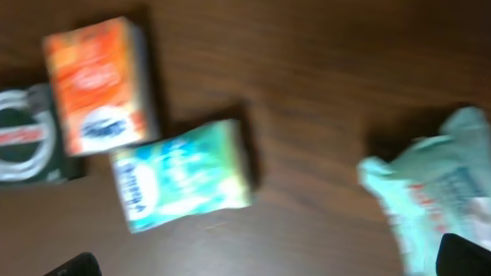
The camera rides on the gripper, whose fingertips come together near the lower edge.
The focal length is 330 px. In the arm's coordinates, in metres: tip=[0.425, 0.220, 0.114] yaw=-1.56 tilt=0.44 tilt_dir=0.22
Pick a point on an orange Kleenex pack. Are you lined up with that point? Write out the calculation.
Orange Kleenex pack: pixel (94, 53)
Going straight down, the gripper lands at: (276, 207)
Gap right in the picture: about -0.105 m
Gap up in the picture: about 0.091 m
Picture right, in the arm's axes = (cos(yaw), sin(yaw)) = (cos(-1.56), sin(-1.56)) = (0.011, -1.000)
Picture up, in the arm's axes = (-sin(yaw), cos(yaw)) = (1.000, 0.011)
Move = gap right * picture right + gap up * picture up = -0.105 * (0.011, -1.000) + 0.091 * (1.000, 0.011) = (0.090, 0.106) m
New position = tip + move = (0.425, 0.220) + (0.090, 0.106) = (0.515, 0.326) m
Length of the move = sqrt(0.090^2 + 0.106^2) = 0.139 m
Lined up (within 0.02 m)? 0.139 >= 0.02, so no
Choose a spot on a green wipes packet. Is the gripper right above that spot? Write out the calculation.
Green wipes packet: pixel (439, 189)
Going straight down, the gripper lands at: (276, 207)
Gap right in the picture: about 0.083 m
Gap up in the picture: about 0.017 m
Picture right, in the arm's axes = (cos(yaw), sin(yaw)) = (cos(-1.56), sin(-1.56)) = (0.011, -1.000)
Picture up, in the arm's axes = (-sin(yaw), cos(yaw)) = (1.000, 0.011)
Move = gap right * picture right + gap up * picture up = 0.083 * (0.011, -1.000) + 0.017 * (1.000, 0.011) = (0.018, -0.083) m
New position = tip + move = (0.425, 0.220) + (0.018, -0.083) = (0.443, 0.137) m
Length of the move = sqrt(0.018^2 + (-0.083)^2) = 0.085 m
Lined up (within 0.02 m)? 0.085 >= 0.02, so no
